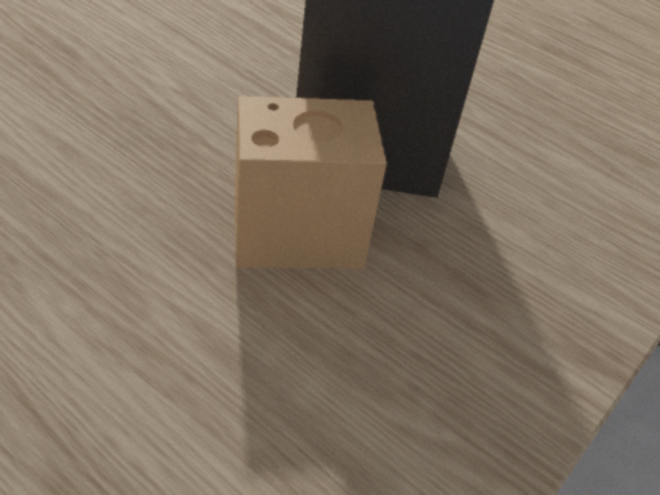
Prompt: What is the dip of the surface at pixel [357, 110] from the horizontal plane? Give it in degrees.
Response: 0

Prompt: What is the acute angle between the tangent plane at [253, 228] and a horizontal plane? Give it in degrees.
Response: 90

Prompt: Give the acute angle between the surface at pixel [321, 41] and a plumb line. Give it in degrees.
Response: 0

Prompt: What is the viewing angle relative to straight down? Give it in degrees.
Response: 44

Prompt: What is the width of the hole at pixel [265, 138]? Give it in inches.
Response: 0.5

